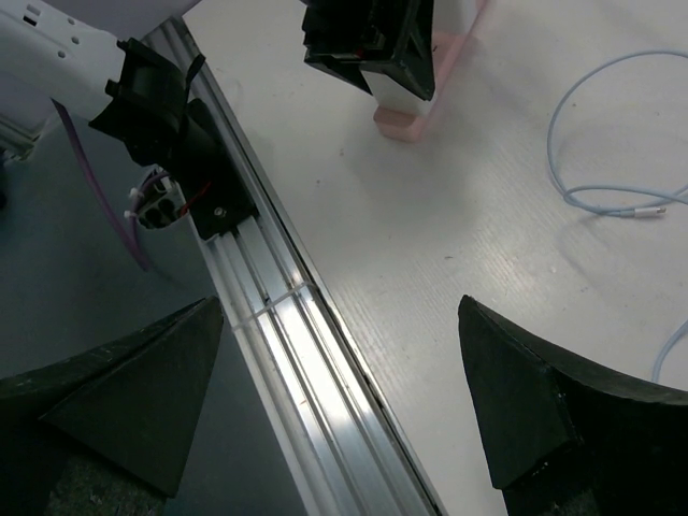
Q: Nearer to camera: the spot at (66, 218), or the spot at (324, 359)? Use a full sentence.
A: From the camera's viewpoint, the closer of the spot at (66, 218) and the spot at (324, 359) is the spot at (324, 359).
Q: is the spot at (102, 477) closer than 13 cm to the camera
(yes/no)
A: Yes.
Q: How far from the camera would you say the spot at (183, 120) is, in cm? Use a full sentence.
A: From the lens, the spot at (183, 120) is about 42.6 cm away.
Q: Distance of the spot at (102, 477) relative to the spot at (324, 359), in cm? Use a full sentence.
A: The segment joining the spot at (324, 359) and the spot at (102, 477) has a length of 30.0 cm.
